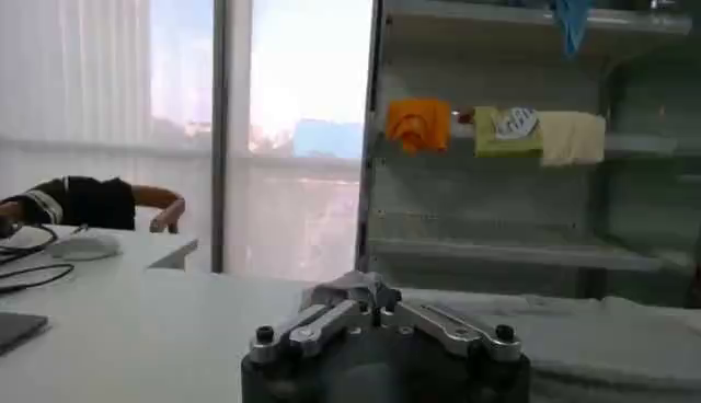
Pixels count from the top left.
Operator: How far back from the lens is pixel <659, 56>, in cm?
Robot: 121
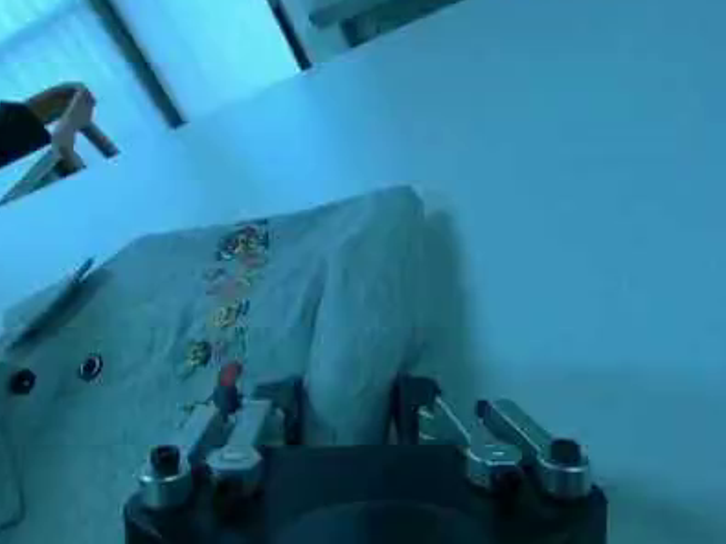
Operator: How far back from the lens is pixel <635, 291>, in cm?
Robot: 20
